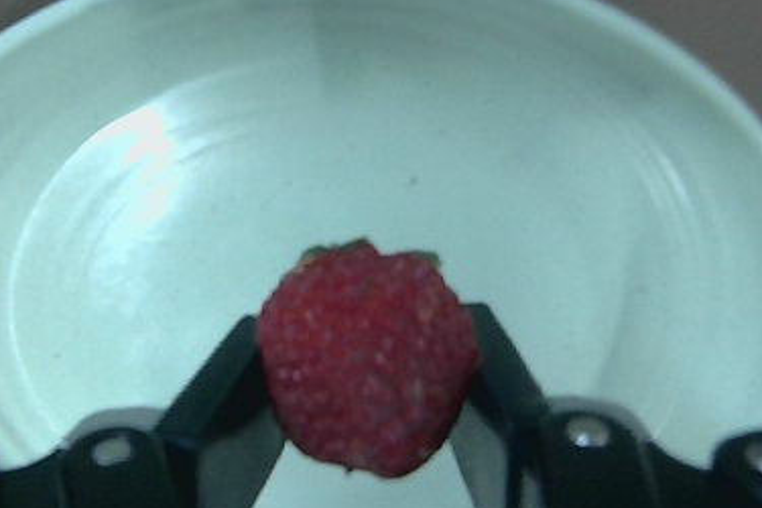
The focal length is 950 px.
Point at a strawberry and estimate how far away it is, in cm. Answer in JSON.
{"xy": [368, 348], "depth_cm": 12.0}
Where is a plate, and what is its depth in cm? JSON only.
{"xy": [102, 189], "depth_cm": 18.4}
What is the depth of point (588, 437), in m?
0.109
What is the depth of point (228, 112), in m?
0.176
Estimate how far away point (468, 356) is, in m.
0.129
